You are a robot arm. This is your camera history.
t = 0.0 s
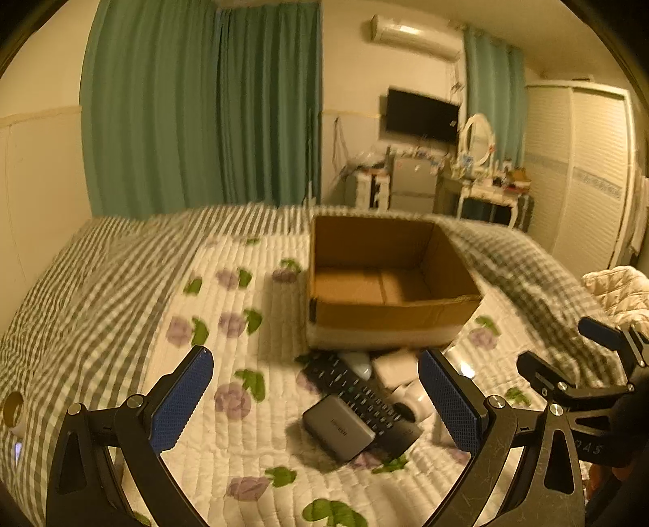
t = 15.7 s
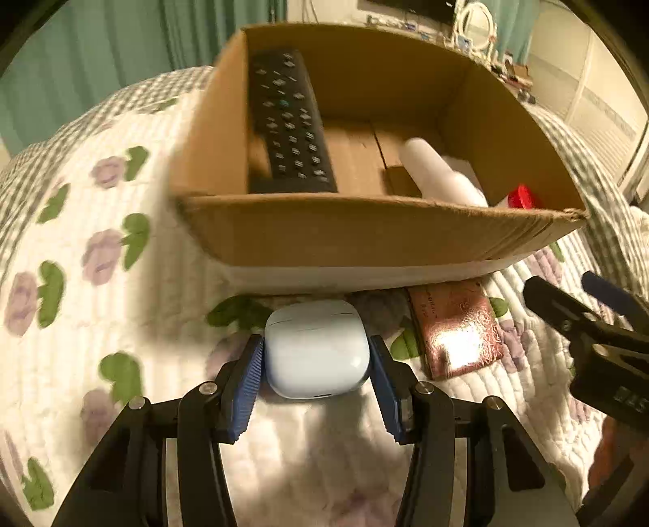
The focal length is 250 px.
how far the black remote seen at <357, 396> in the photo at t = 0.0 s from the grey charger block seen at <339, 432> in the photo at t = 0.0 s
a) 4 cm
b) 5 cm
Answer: b)
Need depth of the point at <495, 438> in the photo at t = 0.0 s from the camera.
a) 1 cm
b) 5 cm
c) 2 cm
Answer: b)
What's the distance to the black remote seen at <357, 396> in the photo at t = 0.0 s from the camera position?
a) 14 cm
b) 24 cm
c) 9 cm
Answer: b)
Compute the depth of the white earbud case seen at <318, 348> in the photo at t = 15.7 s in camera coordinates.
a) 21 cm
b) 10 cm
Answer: b)
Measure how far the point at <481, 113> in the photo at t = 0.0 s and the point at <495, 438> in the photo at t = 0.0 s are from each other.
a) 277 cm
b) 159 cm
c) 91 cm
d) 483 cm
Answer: a)
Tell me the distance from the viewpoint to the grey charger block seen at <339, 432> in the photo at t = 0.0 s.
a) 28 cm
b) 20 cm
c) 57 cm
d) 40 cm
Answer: b)
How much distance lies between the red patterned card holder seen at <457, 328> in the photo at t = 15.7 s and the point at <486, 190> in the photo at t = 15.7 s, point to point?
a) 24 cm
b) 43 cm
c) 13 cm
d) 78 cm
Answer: c)
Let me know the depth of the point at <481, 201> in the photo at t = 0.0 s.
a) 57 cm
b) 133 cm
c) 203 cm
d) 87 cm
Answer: c)
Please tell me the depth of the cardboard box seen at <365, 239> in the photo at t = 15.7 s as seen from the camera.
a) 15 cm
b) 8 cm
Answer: b)
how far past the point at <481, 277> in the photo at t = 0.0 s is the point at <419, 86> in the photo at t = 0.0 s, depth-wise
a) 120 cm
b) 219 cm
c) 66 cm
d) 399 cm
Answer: a)
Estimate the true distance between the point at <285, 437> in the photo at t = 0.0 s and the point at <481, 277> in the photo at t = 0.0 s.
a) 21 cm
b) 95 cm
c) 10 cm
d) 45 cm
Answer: d)
